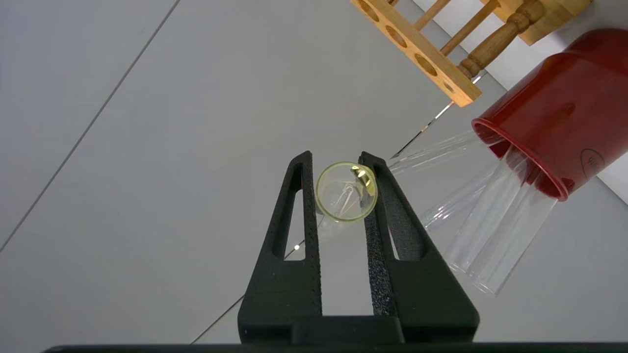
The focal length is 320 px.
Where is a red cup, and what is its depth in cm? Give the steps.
Pixel: (559, 116)
Endpoints: (538, 65), (615, 159)
Apparent size = sqrt((615 - 538)^2 + (159 - 65)^2) = 122 px
Actual size ≈ 7.6 cm
Depth = focal length * actual size / apparent size = 320 * 7.6 / 122 = 19.9 cm
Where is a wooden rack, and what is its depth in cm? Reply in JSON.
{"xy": [533, 17], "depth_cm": 21.1}
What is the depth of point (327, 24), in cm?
44.2
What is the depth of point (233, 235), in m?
0.51
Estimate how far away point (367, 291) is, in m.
0.48
